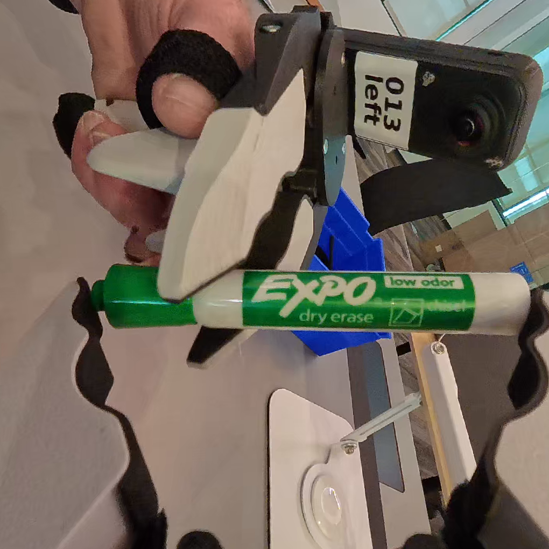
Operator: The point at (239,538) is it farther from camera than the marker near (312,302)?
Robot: Yes.
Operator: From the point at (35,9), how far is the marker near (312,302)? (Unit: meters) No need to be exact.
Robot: I'd say 0.49 m.
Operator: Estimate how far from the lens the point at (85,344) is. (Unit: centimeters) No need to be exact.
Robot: It's roughly 10 cm from the lens.
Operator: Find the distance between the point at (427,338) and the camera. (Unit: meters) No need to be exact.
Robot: Roughly 0.40 m from the viewpoint.
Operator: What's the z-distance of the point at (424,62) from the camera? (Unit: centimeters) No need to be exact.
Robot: 18 cm, roughly.
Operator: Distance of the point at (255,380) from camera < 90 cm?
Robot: Yes.
